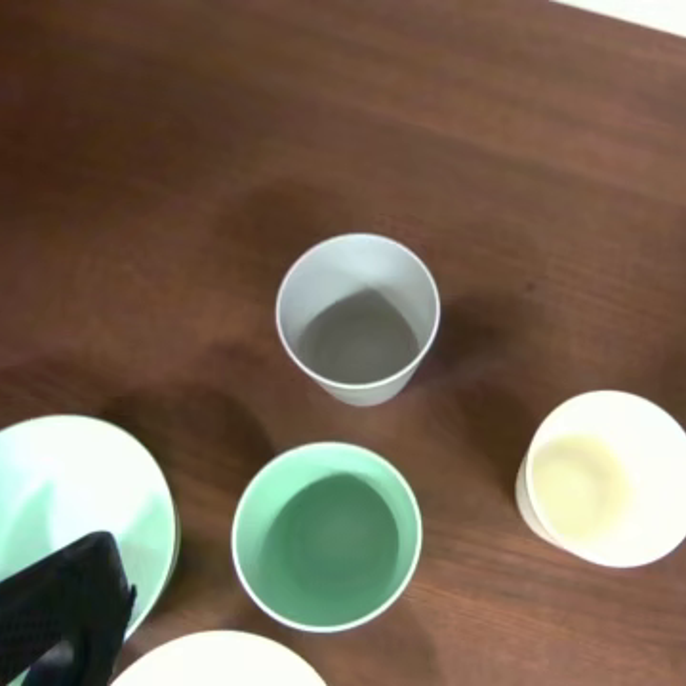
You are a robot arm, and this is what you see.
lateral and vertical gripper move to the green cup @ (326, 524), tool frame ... left 2.2 inches, then down 6.4 inches
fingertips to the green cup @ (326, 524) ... 9.9 inches
